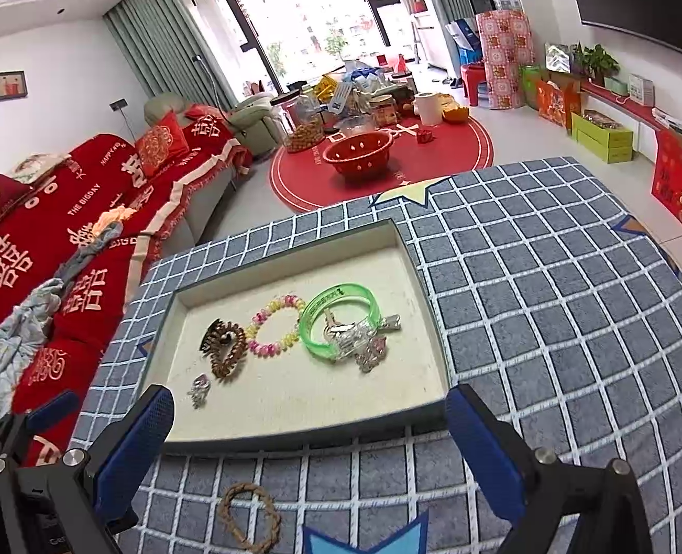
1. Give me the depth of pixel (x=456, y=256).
31.9 cm
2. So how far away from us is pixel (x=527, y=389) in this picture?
19.8 cm
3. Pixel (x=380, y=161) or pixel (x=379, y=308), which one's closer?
pixel (x=379, y=308)
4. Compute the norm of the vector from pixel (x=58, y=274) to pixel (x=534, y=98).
303.9 cm
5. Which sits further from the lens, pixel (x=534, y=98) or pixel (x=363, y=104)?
pixel (x=534, y=98)
